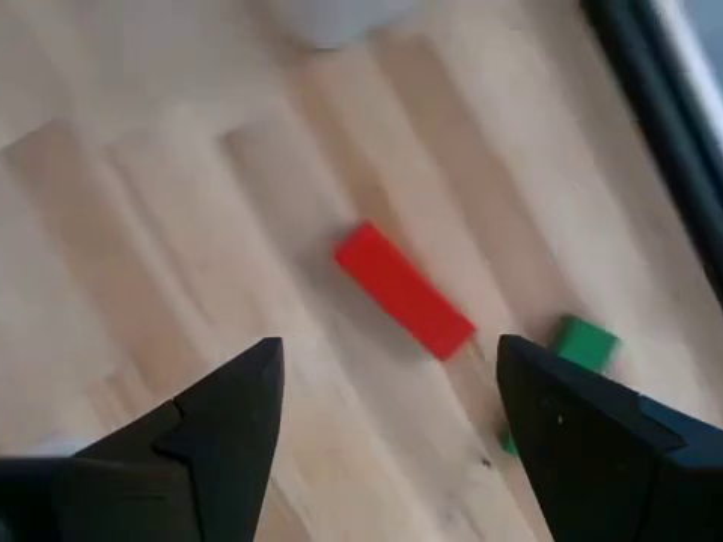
### Along the viewing direction, how far away is the loose green block at 585,342?
Approximately 251 mm

### nearer the camera? the loose red block at 402,291 or the surface at 677,417
The surface at 677,417

### Which sits closer to the camera, the surface at 324,151 or the surface at 222,387, in this frame?
The surface at 222,387

### If I'm looking through this camera, how far away is the surface at 216,398?
Approximately 75 mm

